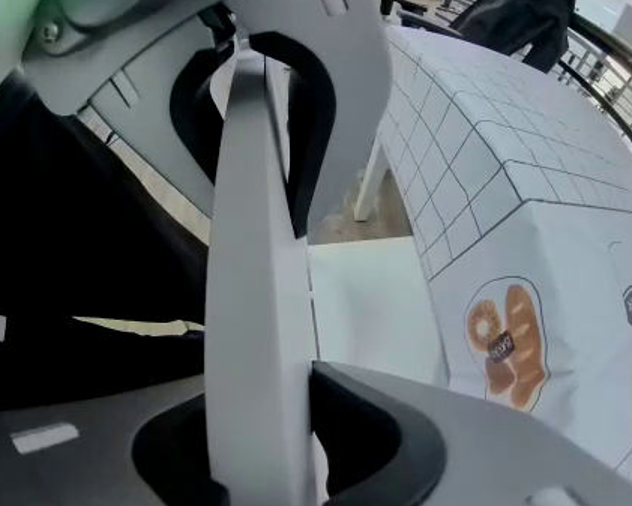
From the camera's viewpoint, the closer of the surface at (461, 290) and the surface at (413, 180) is the surface at (461, 290).
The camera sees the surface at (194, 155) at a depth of 7 cm.
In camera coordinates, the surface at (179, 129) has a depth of 6 cm.
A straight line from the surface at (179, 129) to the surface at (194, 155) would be 1 cm long.
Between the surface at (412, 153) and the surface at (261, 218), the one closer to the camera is the surface at (261, 218).
